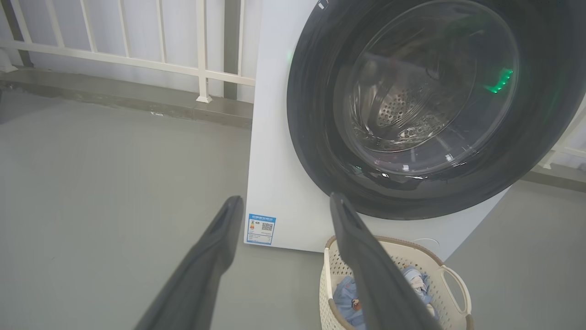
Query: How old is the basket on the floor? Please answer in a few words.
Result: Cannot be determined from the photo.
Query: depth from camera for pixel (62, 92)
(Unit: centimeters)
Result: 103.3
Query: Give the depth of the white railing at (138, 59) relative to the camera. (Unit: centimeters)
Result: 106.8
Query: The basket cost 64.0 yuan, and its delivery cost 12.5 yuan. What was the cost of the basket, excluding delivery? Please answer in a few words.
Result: 64.0 yuan
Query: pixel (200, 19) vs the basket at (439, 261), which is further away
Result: pixel (200, 19)
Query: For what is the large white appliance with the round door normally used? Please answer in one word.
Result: Laundry
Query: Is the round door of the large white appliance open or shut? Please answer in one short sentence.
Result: The round door is shut.
